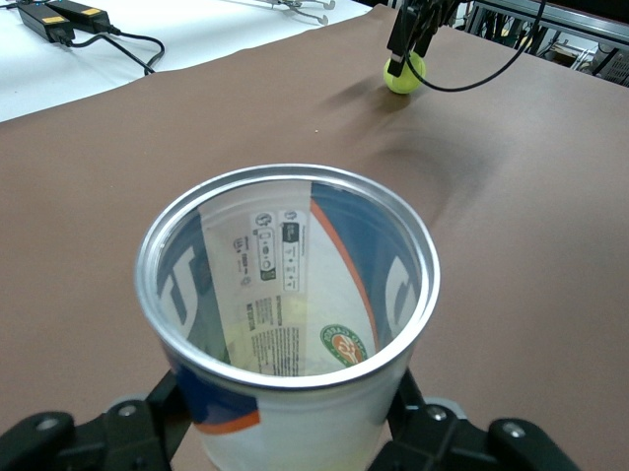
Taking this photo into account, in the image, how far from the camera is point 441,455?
3.47 inches

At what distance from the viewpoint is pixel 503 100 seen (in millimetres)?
676

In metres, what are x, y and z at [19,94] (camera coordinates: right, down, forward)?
(-0.403, -0.193, 0.522)

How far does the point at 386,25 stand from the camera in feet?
2.928

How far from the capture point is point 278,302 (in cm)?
15.8

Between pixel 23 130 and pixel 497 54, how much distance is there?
890 millimetres

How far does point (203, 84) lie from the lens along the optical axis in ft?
1.922

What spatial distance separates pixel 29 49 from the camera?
62.0cm

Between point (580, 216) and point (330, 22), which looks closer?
point (580, 216)

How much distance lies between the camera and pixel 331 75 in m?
0.663

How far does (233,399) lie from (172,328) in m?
0.022

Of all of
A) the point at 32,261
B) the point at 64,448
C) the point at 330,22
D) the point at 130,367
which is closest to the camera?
the point at 64,448

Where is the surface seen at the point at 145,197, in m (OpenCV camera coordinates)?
(-0.176, -0.039, 0.398)

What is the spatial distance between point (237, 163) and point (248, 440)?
390 millimetres

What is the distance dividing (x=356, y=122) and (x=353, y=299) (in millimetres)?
453

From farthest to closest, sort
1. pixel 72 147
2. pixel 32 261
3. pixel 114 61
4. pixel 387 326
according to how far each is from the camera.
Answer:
1. pixel 114 61
2. pixel 72 147
3. pixel 32 261
4. pixel 387 326

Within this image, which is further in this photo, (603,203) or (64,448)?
(603,203)

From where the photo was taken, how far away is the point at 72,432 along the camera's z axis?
105mm

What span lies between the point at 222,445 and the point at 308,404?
0.143 feet

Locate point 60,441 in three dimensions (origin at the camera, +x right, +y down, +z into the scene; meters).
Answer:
(-0.067, 0.054, 0.099)

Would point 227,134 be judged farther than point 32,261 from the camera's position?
Yes

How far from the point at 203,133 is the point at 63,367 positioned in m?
0.320

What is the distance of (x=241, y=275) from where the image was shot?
0.469 ft
